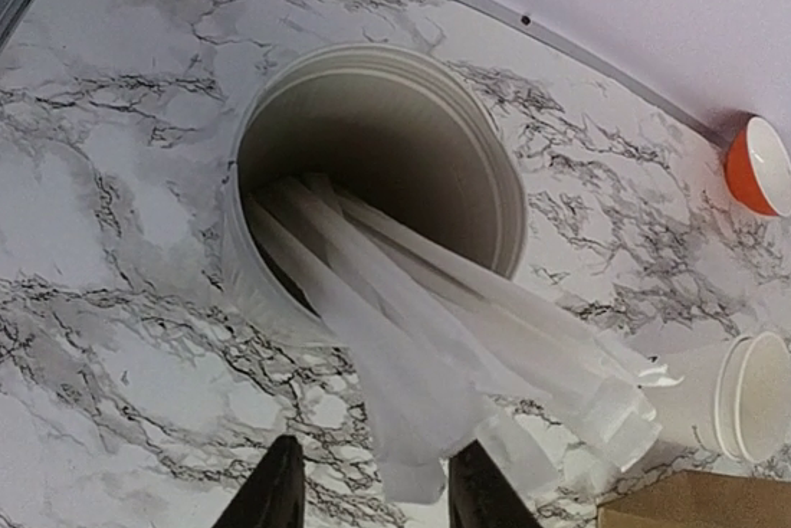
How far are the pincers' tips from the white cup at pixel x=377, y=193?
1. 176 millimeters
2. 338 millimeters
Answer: 1
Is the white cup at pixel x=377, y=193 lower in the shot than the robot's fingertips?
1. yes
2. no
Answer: 2
